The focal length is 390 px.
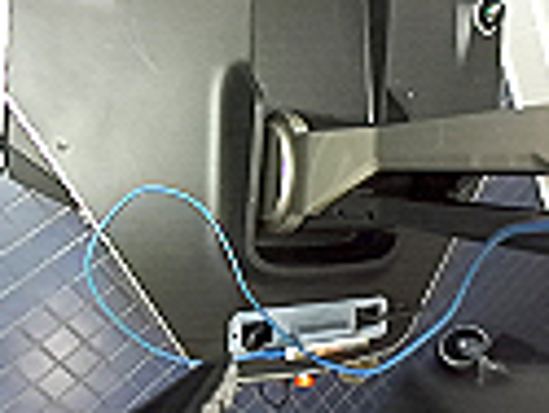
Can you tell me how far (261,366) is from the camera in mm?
458

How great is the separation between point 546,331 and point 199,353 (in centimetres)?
134.4

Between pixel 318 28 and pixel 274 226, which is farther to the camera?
pixel 318 28

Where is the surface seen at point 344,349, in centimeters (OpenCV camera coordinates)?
(9.1, 18.6, 50.6)

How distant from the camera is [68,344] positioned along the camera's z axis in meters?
0.722

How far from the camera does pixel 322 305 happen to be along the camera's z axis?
488mm

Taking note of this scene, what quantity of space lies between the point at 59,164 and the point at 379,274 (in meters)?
0.395

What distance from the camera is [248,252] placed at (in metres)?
0.420

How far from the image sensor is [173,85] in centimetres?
41.1

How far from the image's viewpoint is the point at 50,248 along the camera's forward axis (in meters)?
0.687

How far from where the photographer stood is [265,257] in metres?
0.436

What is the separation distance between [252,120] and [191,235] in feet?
0.452

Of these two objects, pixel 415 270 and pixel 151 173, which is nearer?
pixel 151 173

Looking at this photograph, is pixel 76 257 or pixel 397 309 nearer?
pixel 397 309

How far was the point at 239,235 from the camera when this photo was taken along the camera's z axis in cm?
42.7

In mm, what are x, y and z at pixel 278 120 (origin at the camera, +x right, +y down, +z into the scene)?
(4, -84, 391)

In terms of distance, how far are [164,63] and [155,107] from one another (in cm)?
4.6

